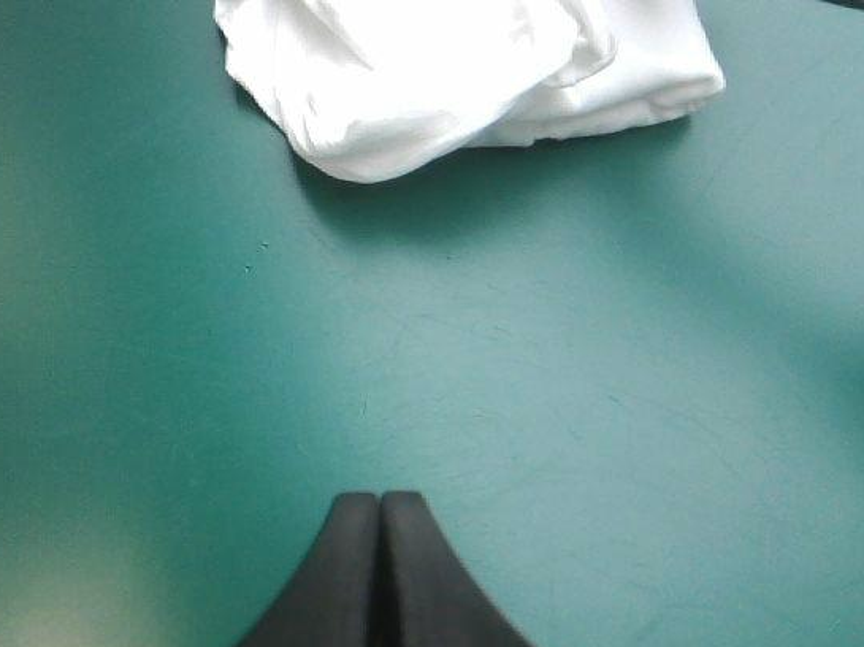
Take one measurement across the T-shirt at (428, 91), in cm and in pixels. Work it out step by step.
Real size: about 22.9 cm
Endpoints: (248, 91), (720, 91)
Apparent size = 720 - 248 = 472 px
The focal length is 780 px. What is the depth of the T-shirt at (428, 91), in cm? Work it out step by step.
Distance from the camera = focal length * real size / apparent size = 780 * 22.9 / 472 = 37.8 cm
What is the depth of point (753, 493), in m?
0.34
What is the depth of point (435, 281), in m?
0.37
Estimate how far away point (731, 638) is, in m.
0.33
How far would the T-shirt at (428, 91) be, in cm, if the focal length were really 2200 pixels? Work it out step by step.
Distance from the camera = focal length * real size / apparent size = 2200 * 22.9 / 472 = 106.7 cm
